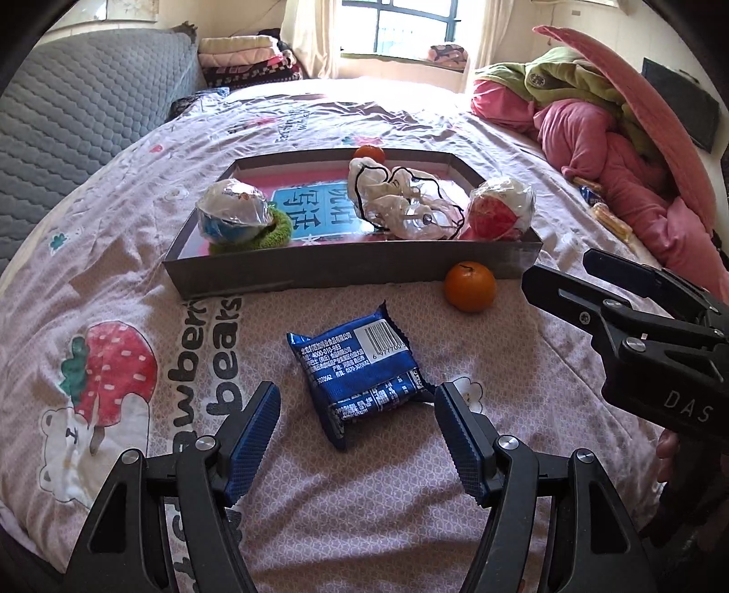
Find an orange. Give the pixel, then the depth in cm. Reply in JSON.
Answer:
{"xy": [470, 288], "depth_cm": 17.7}

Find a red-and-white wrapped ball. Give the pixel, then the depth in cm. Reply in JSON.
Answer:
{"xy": [499, 210], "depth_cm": 17.9}

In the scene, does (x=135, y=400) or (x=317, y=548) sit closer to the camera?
(x=317, y=548)

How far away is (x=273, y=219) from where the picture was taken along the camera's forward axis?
0.220m

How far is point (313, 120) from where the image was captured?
499mm

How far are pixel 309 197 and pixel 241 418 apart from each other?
25.7 centimetres

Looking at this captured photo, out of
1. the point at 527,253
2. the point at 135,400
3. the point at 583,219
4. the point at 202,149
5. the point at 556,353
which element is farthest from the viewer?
the point at 202,149

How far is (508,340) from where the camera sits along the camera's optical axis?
0.176 metres

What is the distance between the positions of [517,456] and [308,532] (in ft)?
0.332

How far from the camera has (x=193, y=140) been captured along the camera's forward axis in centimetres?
43.1

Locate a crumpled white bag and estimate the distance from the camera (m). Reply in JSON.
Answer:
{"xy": [401, 201], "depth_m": 0.197}

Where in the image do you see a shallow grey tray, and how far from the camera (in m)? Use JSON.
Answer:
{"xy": [346, 269], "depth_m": 0.191}

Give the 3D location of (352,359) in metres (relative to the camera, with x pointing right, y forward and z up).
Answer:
(-0.004, 0.142, -0.023)

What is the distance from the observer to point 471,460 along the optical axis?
72 mm

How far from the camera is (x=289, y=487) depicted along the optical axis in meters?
0.116

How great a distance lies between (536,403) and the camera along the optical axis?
0.146m

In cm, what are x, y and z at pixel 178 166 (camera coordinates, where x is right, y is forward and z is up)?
(-30.0, 34.7, 24.1)

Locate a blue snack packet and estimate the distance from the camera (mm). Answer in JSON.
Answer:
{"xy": [360, 370], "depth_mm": 139}

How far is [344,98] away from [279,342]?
2.644ft

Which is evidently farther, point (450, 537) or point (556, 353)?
point (556, 353)

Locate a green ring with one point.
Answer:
[278,231]

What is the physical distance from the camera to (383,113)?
0.563 m
